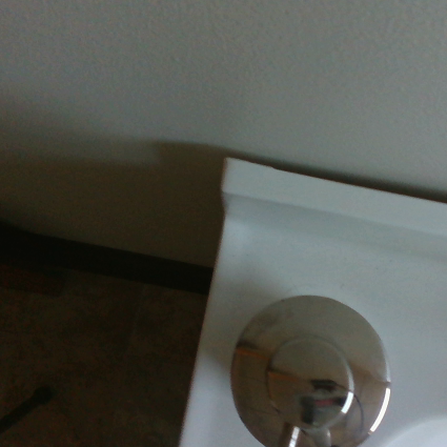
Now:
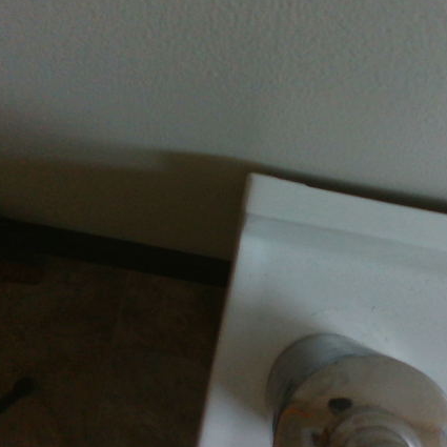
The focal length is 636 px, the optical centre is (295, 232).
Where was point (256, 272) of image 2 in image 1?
[237, 252]
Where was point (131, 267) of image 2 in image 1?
[147, 280]
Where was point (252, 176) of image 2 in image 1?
[228, 159]
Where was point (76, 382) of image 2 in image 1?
[92, 391]
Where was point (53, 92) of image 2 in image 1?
[55, 84]
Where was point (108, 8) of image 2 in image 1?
[88, 3]
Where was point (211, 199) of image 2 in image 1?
[205, 194]
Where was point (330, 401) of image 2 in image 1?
[276, 333]
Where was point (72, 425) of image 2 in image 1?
[87, 433]
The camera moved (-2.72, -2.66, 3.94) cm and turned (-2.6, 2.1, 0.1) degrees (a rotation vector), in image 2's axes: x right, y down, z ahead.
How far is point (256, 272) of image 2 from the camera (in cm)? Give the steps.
In image 1: (237, 252)
Lens distortion: small
Corrected for the turn = (237, 252) rotated by (2.6, -2.1, -0.1) degrees = (213, 223)
Disparity in y = 223 − 272 = -49 px
Pixels from centre = 223 − 232 = -9 px
Depth = (focal length × move down − pixels from centre × move ahead) ÷ disparity = (636 × (-2.66) − (-9) × 3.94) ÷ (-49) = (-1691.76 − (-35.46)) ÷ (-49) = -1656.3 ÷ (-49) = 33.8 cm
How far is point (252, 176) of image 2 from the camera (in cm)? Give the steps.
In image 1: (228, 159)
Lens distortion: small
Corrected for the turn = (228, 159) rotated by (2.6, -2.1, -0.1) degrees = (204, 129)
Disparity in x = 204 − 252 = -48 px
Pixels from centre = 204 − 295 = -91 px
Depth = (focal length × move right − pixels from centre × move ahead) ÷ disparity = (636 × (-2.72) − (-91) × 3.94) ÷ (-48) = (-1729.92 − (-358.54)) ÷ (-48) = -1371.38 ÷ (-48) = 28.6 cm
